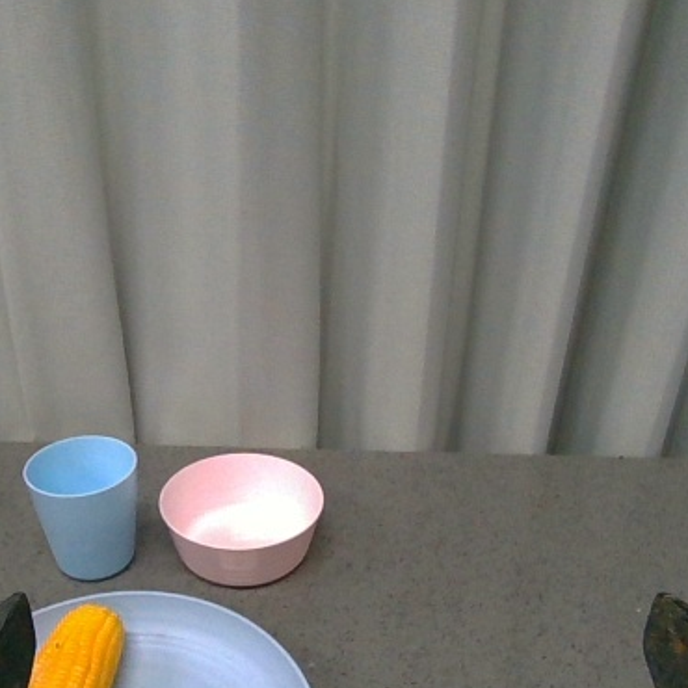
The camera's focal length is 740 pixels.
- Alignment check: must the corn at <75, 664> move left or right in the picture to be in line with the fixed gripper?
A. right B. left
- A. right
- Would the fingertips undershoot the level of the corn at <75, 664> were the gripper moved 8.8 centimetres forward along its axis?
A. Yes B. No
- A. Yes
